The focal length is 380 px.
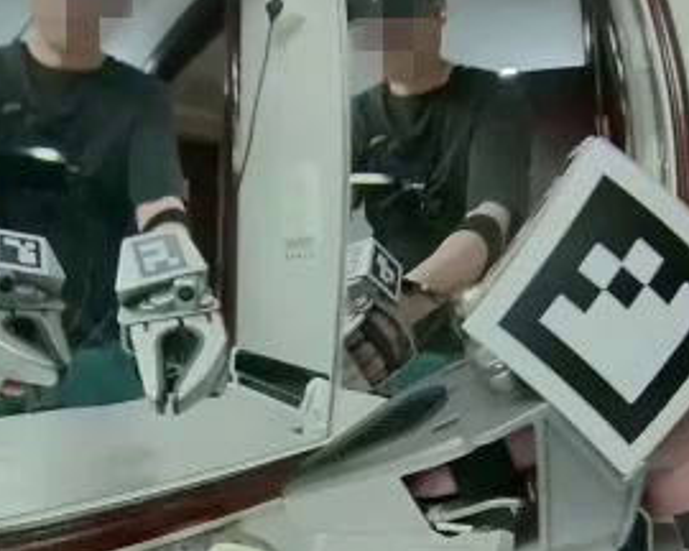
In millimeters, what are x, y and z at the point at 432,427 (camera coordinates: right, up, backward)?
(37, -57, -147)

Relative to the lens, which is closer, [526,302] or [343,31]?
[526,302]

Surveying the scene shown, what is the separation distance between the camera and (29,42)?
577mm

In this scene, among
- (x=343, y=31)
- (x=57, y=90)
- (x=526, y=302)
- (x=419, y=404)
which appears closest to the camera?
(x=526, y=302)

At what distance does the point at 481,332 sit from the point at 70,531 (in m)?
0.237

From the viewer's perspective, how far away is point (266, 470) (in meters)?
0.266

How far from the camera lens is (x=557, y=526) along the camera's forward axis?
0.104 metres

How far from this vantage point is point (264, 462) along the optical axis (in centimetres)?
26.8

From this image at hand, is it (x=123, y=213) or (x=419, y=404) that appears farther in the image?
(x=123, y=213)

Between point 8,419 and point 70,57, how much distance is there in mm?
754

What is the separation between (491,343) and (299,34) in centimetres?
85.3

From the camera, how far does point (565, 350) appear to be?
103mm

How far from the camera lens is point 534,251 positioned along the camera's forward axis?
107 millimetres

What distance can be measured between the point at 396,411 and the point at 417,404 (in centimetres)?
1.3

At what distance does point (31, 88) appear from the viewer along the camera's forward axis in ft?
1.916

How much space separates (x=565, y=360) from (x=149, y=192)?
29.64 inches

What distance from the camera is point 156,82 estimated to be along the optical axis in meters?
0.758

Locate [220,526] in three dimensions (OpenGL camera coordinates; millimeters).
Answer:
(-81, -181, -228)

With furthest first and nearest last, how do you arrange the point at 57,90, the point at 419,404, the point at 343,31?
the point at 57,90, the point at 343,31, the point at 419,404

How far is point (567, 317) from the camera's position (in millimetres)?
103

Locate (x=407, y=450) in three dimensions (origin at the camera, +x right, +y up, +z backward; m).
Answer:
(0.026, -0.064, -0.139)

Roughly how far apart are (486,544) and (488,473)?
22.6 centimetres

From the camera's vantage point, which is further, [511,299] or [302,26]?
[302,26]
